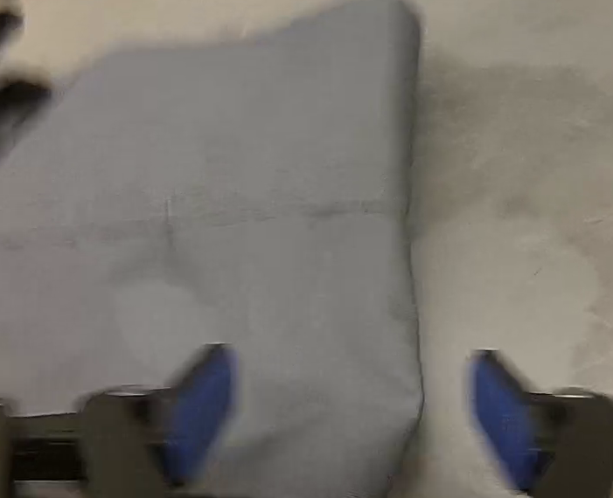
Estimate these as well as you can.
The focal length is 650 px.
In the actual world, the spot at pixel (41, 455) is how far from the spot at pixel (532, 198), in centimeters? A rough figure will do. Best guess: 21 centimeters.
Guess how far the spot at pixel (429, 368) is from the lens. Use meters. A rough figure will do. Around 0.20 meters.
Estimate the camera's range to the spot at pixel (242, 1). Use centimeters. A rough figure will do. About 43 centimeters.
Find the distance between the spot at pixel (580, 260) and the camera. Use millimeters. Looks like 213 millimeters.
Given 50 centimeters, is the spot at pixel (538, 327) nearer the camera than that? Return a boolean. true
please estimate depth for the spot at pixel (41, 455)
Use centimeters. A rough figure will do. 8 centimeters from the camera.
